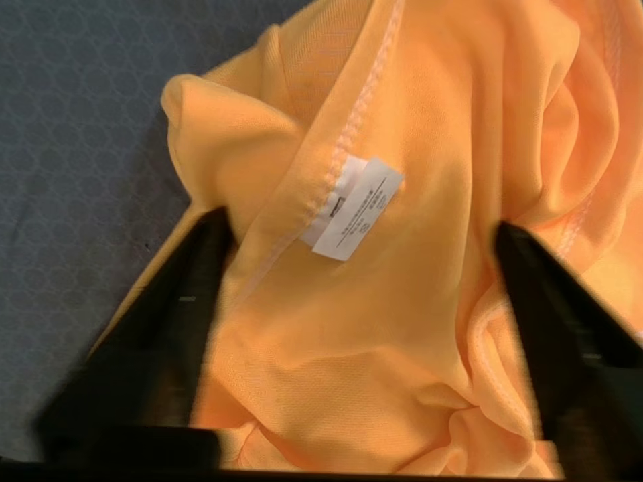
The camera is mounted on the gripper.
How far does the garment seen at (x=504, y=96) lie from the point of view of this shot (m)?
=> 0.116 m.
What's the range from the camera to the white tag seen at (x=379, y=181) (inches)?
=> I'd say 3.9 in.
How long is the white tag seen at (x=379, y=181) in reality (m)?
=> About 0.026 m, I think.
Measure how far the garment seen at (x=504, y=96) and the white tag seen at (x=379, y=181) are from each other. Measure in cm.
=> They're about 4.6 cm apart.
